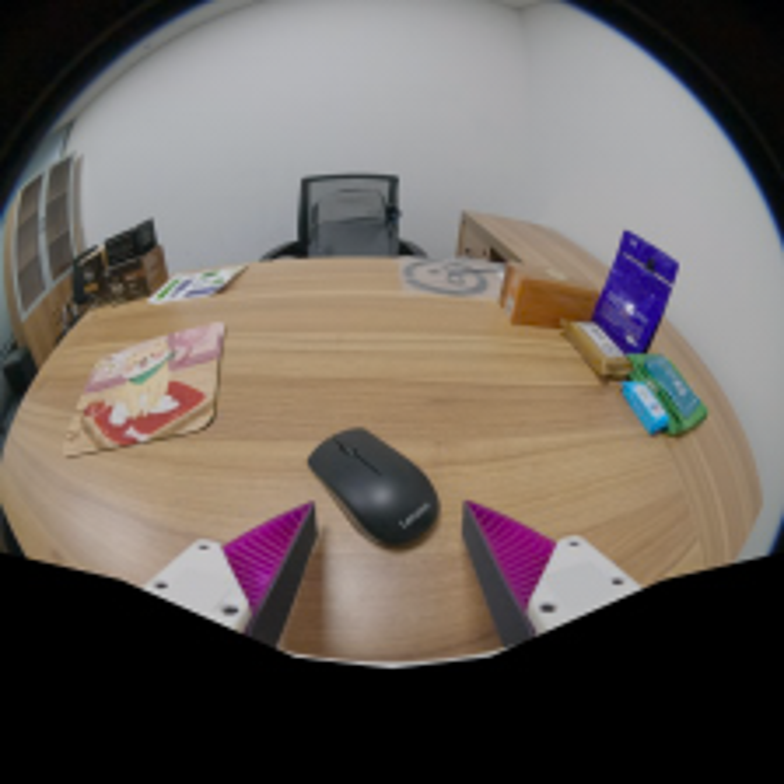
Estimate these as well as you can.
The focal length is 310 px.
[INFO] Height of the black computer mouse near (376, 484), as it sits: 3.4 centimetres
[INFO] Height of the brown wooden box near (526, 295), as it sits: 7.5 centimetres
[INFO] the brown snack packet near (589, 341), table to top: 3.2 centimetres
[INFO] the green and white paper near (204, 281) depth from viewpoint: 51.3 centimetres
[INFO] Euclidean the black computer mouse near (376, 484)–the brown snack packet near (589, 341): 35.7 centimetres
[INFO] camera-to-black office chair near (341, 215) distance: 103.2 centimetres
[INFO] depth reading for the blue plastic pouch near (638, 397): 29.9 centimetres
